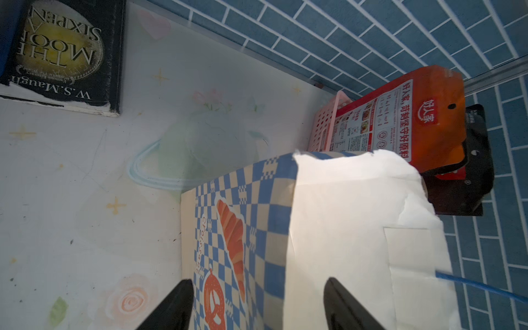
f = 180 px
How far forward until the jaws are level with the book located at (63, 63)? 8.9 inches.
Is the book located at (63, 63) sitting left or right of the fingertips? Left.
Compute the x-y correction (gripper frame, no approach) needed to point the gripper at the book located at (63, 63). 10.3 inches to the left; 4.1 inches up.
